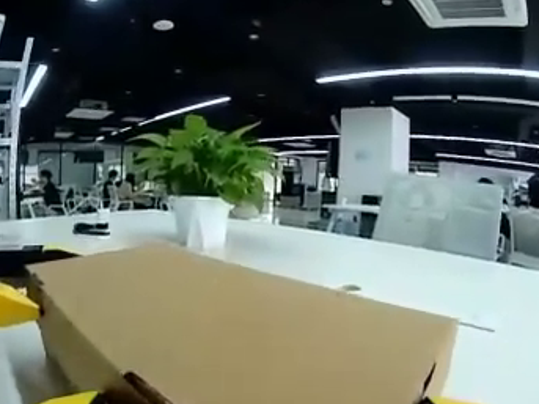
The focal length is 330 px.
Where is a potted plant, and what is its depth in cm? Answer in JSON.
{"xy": [208, 167], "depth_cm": 77.0}
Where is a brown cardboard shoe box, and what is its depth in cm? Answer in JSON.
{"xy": [263, 390], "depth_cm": 10.6}
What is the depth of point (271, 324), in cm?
15.5
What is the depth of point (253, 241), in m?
0.930
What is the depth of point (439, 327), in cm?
14.5
